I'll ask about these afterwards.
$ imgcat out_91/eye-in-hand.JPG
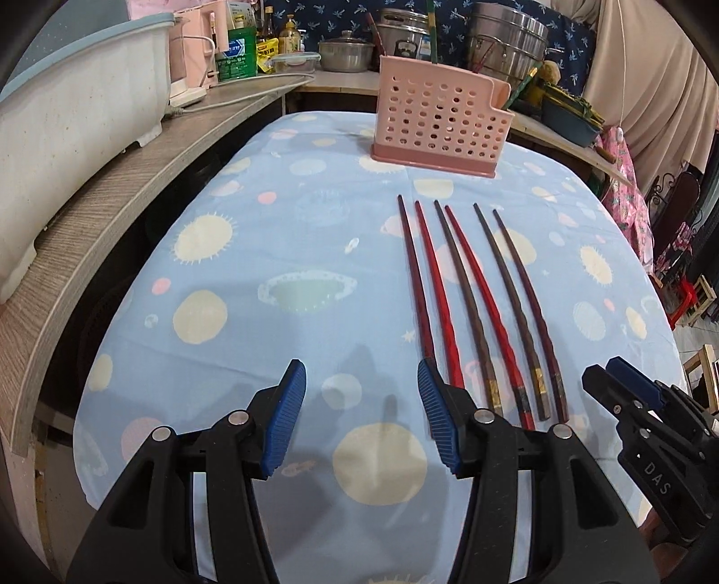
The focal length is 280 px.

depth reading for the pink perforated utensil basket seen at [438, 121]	29.0 centimetres
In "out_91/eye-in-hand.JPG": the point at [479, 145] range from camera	31.2 centimetres
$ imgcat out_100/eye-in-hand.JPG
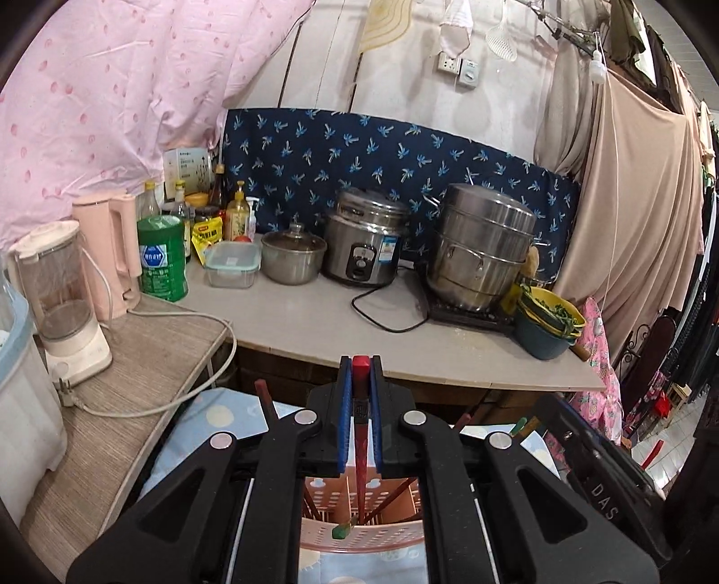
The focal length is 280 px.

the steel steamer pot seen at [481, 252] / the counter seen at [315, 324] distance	43.8 centimetres
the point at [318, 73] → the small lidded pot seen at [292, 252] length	76.5 centimetres
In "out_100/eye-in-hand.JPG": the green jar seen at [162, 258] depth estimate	47.6 centimetres
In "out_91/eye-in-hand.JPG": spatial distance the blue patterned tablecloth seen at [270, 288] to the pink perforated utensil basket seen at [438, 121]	28.1 centimetres
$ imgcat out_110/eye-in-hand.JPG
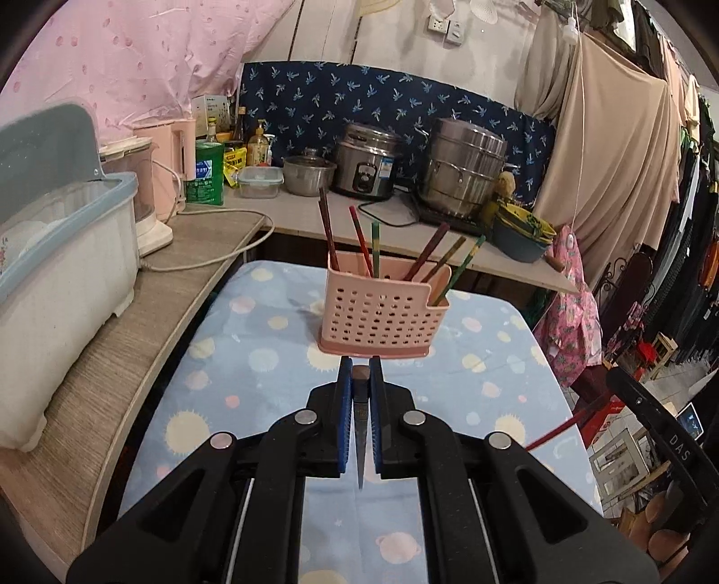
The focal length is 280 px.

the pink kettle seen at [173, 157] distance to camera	47.5 centimetres
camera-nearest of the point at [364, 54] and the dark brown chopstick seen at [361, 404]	the dark brown chopstick seen at [361, 404]
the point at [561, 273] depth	87.7 centimetres
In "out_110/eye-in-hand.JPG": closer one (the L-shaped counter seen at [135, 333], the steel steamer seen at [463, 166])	the L-shaped counter
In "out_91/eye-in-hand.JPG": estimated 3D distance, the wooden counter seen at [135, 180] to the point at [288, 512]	31.0 centimetres
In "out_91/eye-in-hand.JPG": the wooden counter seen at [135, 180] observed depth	19.2 centimetres
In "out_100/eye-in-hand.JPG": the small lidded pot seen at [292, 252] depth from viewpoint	69.8 centimetres
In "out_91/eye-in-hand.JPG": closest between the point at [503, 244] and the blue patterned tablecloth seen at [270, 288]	the blue patterned tablecloth seen at [270, 288]
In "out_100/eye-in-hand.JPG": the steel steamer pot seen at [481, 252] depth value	63.8 centimetres
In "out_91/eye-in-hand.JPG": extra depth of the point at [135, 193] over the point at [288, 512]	6.4 centimetres
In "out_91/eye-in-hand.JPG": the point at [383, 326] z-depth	19.1 centimetres
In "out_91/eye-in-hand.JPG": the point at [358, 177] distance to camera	30.7 centimetres
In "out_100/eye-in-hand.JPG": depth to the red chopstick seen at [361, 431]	11.6 centimetres
